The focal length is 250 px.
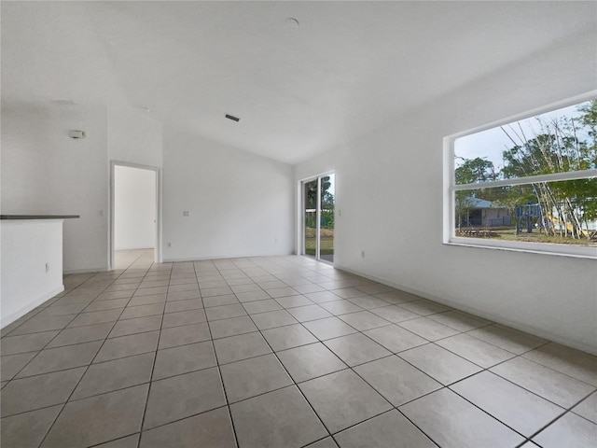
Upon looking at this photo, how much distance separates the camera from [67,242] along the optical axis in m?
4.57

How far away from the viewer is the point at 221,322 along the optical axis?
8.17ft

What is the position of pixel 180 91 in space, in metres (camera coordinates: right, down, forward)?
(-1.83, -2.06, 3.90)

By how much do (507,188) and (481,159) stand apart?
409mm

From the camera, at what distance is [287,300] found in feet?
10.4

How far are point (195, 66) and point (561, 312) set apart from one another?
178 inches

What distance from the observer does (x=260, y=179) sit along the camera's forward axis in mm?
6617

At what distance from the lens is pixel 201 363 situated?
5.87 ft

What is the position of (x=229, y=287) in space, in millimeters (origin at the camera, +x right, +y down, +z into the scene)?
(-1033, 936, 3746)

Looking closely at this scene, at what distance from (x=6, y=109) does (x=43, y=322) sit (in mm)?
4054

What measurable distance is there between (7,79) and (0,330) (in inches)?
138

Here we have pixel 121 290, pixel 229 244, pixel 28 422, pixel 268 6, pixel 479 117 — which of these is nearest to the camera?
pixel 28 422

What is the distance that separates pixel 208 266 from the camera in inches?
208

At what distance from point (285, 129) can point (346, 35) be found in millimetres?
2463

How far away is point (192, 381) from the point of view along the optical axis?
1.60 meters

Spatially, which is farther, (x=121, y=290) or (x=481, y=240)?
(x=121, y=290)

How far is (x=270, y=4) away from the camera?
2086 mm

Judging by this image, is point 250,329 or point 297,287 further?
point 297,287

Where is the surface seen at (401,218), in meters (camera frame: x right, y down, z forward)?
(1.45, -0.07, 3.56)

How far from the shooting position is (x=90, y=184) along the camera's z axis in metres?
4.75

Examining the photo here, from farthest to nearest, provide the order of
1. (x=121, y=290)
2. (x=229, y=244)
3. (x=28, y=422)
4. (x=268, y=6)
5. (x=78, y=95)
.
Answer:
1. (x=229, y=244)
2. (x=78, y=95)
3. (x=121, y=290)
4. (x=268, y=6)
5. (x=28, y=422)

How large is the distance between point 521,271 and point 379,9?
255 centimetres

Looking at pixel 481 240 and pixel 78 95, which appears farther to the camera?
pixel 78 95
